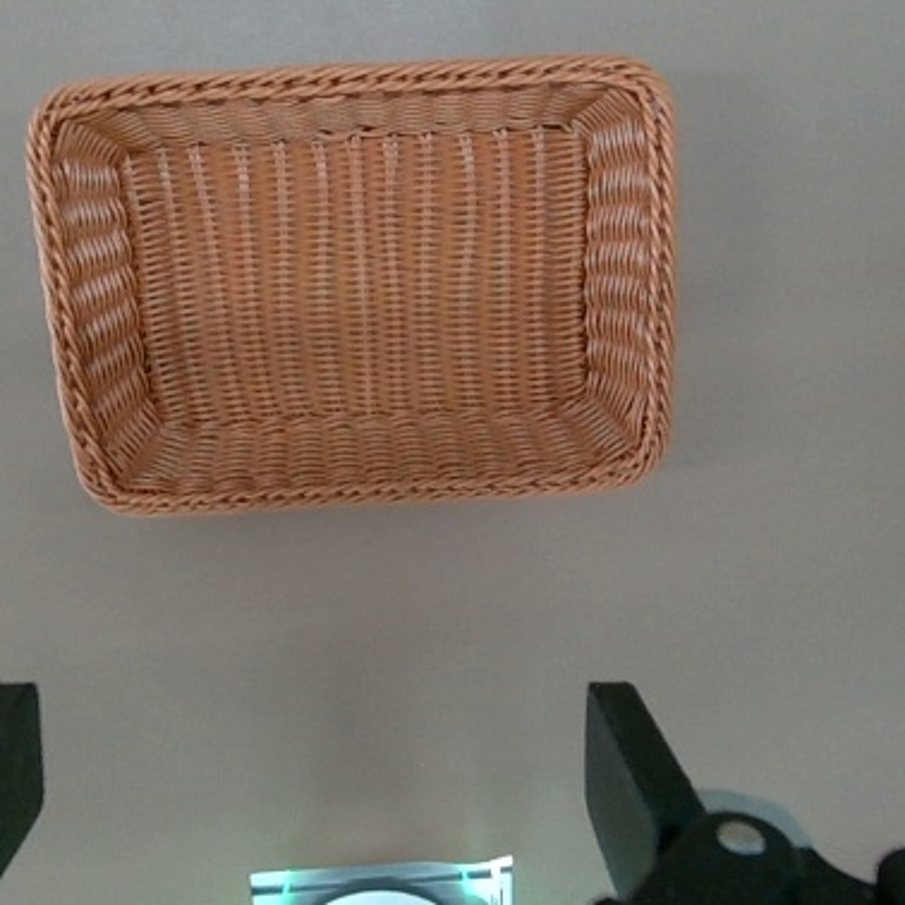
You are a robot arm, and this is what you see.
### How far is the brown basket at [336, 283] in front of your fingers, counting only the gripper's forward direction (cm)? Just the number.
40.7

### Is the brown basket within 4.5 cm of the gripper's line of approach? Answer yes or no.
no

